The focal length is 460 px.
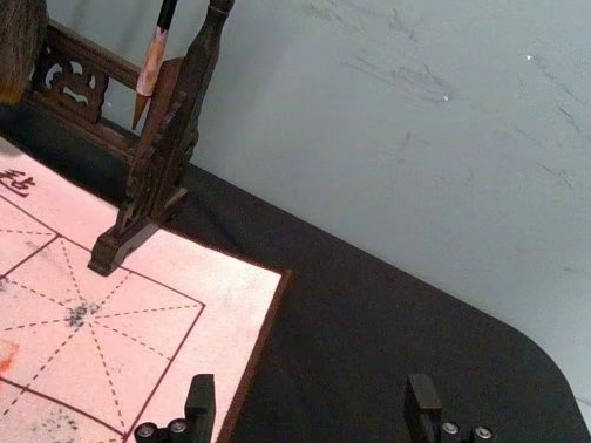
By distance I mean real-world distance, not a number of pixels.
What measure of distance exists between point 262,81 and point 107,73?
0.142m

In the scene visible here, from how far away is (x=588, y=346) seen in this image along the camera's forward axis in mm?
436

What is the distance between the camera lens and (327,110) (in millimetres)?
384

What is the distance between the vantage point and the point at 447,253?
1.380 feet

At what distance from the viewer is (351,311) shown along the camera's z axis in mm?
345

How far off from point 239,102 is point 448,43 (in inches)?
6.67

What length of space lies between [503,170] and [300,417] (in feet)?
0.852

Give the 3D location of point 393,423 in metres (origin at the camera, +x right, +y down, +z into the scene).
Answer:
(0.060, 0.124, 0.276)

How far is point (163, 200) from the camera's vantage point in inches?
11.96

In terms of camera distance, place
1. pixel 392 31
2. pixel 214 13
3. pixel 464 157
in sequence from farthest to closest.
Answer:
pixel 464 157 > pixel 392 31 > pixel 214 13

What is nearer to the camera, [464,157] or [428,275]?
[464,157]

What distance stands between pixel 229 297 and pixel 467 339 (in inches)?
8.34

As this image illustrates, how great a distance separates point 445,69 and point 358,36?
0.070 metres

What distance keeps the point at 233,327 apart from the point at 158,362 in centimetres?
5.4

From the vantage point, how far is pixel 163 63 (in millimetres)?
255

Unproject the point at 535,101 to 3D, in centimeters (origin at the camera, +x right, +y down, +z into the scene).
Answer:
(18.2, -9.1, 35.4)

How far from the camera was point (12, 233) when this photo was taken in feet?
0.866

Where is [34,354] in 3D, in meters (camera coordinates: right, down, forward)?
(-0.125, 0.064, 0.215)

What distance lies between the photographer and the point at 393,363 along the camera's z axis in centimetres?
31.9

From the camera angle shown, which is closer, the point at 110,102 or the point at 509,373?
the point at 509,373

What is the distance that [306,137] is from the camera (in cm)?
39.7

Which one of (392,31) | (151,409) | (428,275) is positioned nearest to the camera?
(151,409)

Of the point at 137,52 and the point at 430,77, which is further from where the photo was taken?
the point at 137,52
